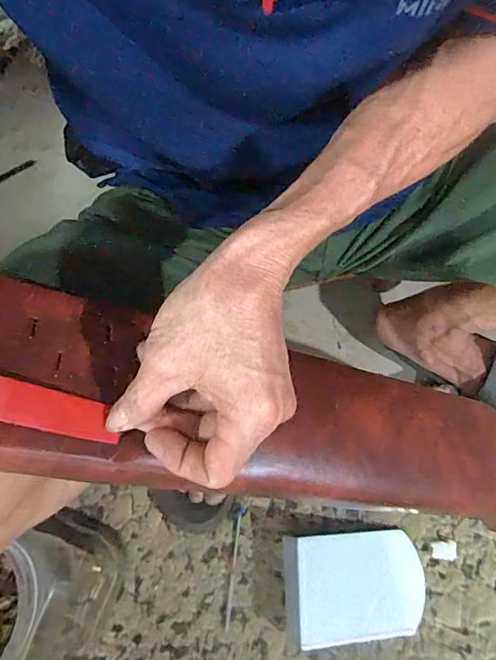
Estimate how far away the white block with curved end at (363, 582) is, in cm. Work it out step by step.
Endpoints: (284, 589), (425, 589)
True size: about 14.9 cm
Size in the image = 425 - 284 = 141 px
Focal length: about 460 px
Distance from the camera = focal length * true size / size in the image = 460 * 14.9 / 141 = 48.6 cm
